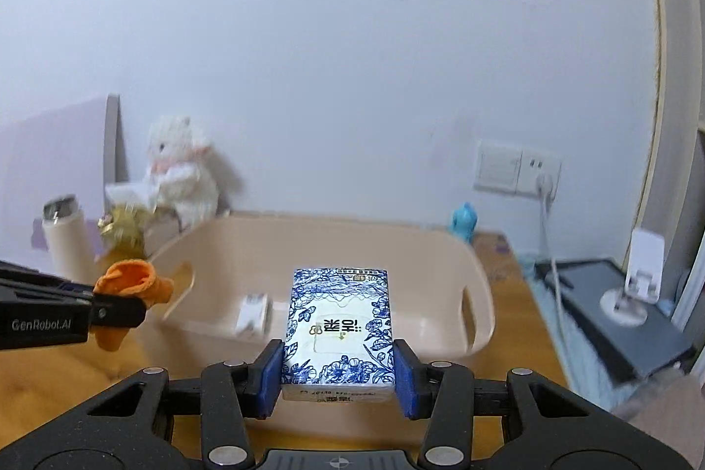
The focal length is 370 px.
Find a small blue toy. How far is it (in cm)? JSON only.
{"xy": [465, 219], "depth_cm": 61.3}
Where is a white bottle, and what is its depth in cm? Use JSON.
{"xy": [69, 243], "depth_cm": 39.4}
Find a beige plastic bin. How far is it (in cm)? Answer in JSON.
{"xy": [440, 295], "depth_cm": 39.9}
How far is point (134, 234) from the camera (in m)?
0.566
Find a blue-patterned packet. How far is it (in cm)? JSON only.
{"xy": [339, 334], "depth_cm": 13.8}
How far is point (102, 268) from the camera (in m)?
0.544
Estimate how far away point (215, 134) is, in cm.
70.1
